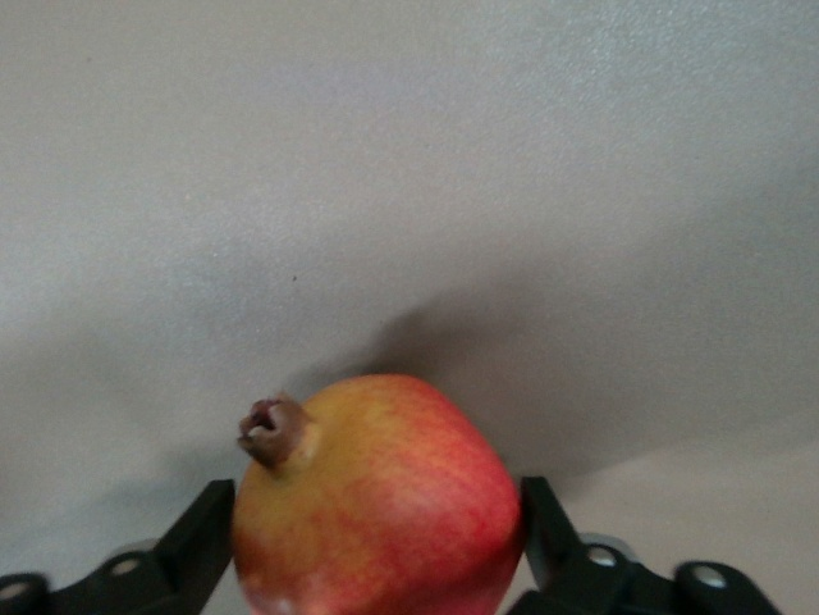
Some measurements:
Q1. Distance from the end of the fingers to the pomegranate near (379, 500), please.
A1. 55 millimetres

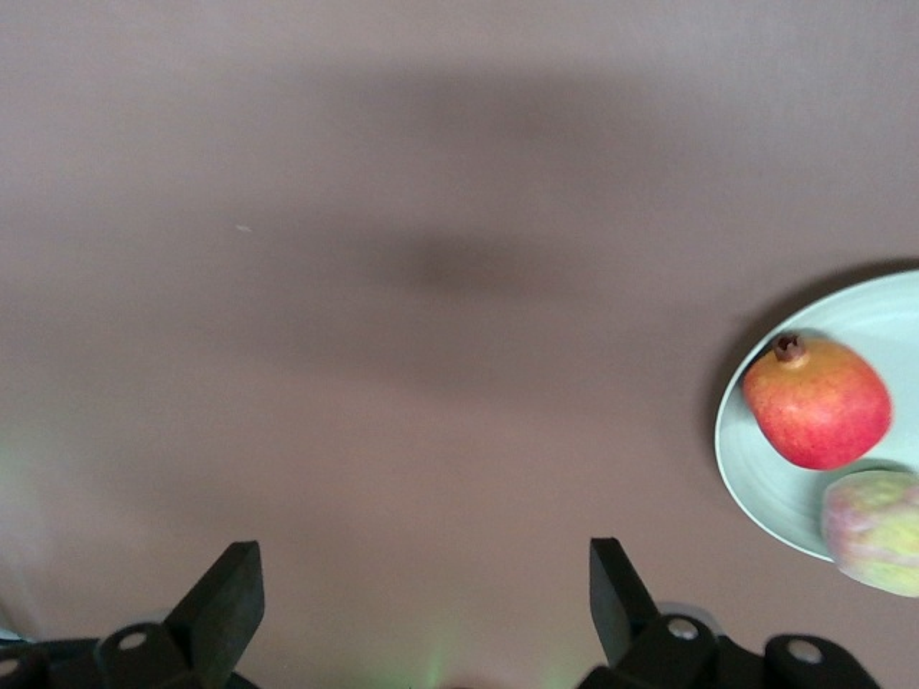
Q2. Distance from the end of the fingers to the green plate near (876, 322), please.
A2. 333 millimetres

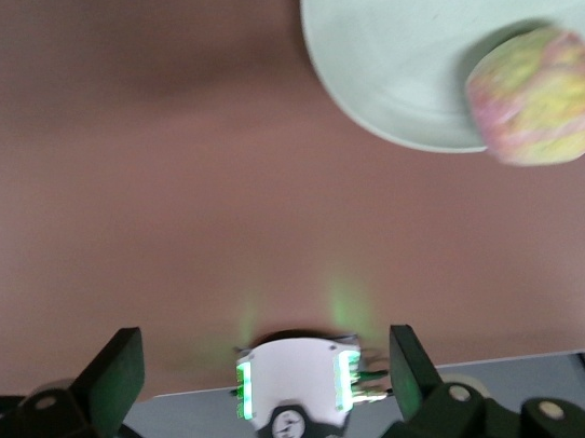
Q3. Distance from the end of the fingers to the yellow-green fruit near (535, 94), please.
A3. 181 millimetres

